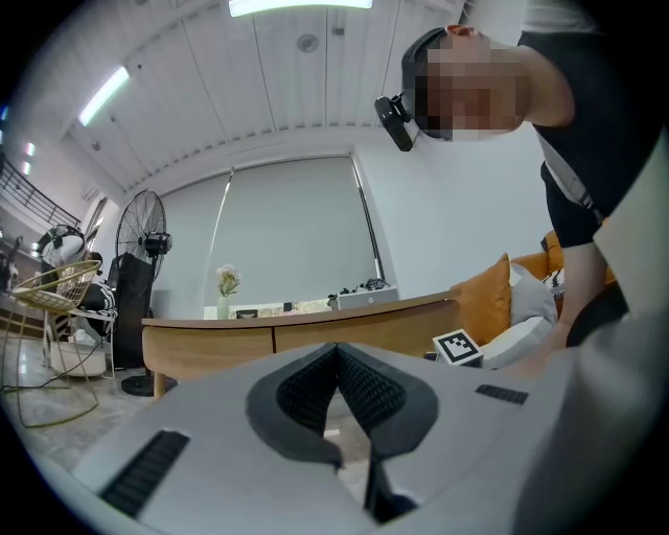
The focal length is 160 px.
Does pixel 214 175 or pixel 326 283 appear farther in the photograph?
pixel 214 175

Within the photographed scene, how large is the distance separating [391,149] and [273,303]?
7.824 feet

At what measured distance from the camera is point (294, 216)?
1620 mm

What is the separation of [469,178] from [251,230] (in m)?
2.446

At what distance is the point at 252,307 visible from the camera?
129.4cm

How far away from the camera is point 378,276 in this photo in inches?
57.75

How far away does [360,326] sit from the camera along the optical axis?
27.1 centimetres

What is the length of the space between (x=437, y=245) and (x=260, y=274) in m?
1.687

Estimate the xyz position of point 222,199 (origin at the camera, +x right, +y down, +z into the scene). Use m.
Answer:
(-1.435, -0.858, 1.680)

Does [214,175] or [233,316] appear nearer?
[233,316]

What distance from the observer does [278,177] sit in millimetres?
1813

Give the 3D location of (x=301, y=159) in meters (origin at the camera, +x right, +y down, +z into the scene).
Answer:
(-0.457, -1.490, 1.931)

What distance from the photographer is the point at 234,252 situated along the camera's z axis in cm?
145.7

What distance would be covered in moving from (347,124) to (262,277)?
7.653 ft

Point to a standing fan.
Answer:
(158,243)

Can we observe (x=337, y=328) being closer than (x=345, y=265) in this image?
Yes

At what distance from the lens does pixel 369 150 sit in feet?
5.747

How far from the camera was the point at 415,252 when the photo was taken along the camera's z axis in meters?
1.288
